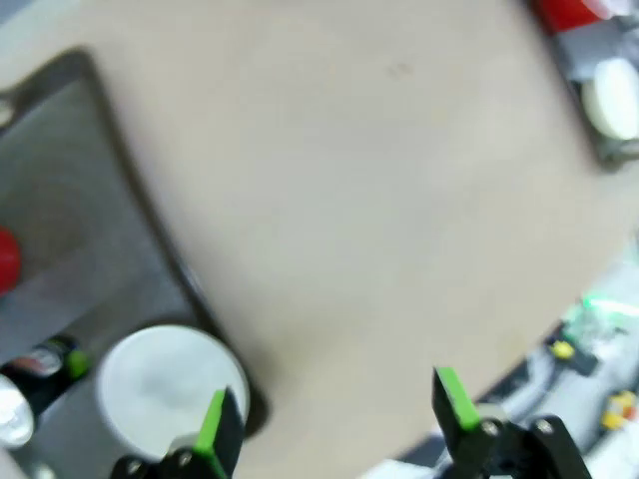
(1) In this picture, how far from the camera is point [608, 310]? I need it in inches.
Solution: Point [608, 310] appears at a camera distance of 22.2 in.
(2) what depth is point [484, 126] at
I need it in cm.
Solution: Point [484, 126] has a depth from the camera of 34.8 cm.
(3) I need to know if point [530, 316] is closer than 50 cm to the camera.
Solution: Yes
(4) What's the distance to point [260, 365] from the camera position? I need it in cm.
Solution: Measured from the camera, point [260, 365] is 30.5 cm away.
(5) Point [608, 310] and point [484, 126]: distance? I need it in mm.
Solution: The segment joining point [608, 310] and point [484, 126] has a length of 537 mm.
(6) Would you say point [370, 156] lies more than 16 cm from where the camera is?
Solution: Yes
